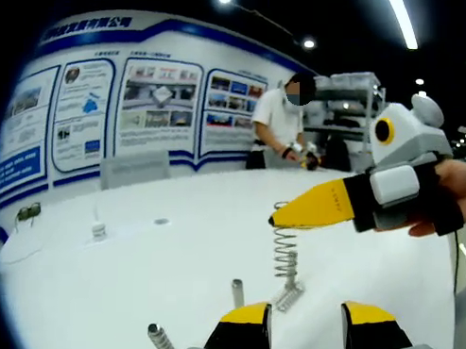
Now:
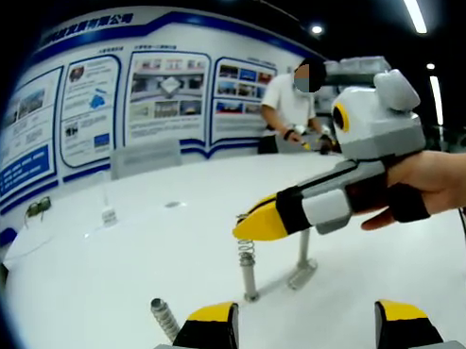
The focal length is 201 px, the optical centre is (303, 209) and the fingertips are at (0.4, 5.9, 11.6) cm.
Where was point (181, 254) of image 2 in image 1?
[173, 274]
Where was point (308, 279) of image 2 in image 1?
[296, 301]
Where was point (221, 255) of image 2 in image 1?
[213, 275]
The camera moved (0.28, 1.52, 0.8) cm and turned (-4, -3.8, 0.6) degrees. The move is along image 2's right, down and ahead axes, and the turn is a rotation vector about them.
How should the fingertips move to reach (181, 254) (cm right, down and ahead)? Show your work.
Same point in image 1: (173, 274)
Lens distortion: too large to triangulate
Estimated depth ~ 25.6 cm
Right of the camera ~ -18.4 cm
Down from the camera ~ 6.7 cm
Offset = (right, down, depth) - fingertips = (-18.4, 6.7, 25.6) - (0.4, 5.9, 11.6) = (-18.8, 0.8, 14.0) cm
Between the fingers? no
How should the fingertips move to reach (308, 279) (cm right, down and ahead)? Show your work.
Same point in image 1: (296, 301)
Lens distortion: small
Without the rotation = (296, 301) rotated by (4, 3.8, -0.6) degrees = (310, 285)
Parallax in y = 285 - 279 = 6 px, too small to triangulate
Estimated depth ~ 23.9 cm
Right of the camera ~ 0.7 cm
Down from the camera ~ 8.8 cm
Offset = (right, down, depth) - fingertips = (0.7, 8.8, 23.9) - (0.4, 5.9, 11.6) = (0.3, 2.9, 12.3) cm
Between the fingers? no
